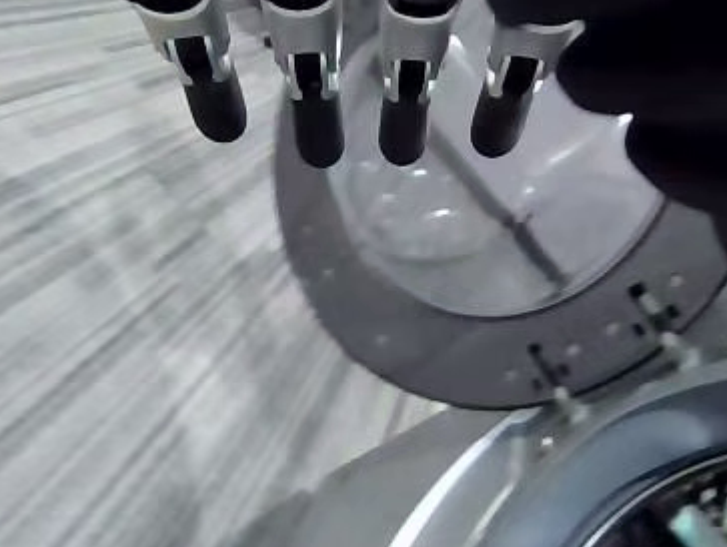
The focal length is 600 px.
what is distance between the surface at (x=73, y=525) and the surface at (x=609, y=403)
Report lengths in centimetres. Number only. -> 46.8
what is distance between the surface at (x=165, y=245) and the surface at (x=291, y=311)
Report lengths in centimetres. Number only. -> 19.8
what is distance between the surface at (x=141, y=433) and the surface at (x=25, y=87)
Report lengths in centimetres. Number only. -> 47.6
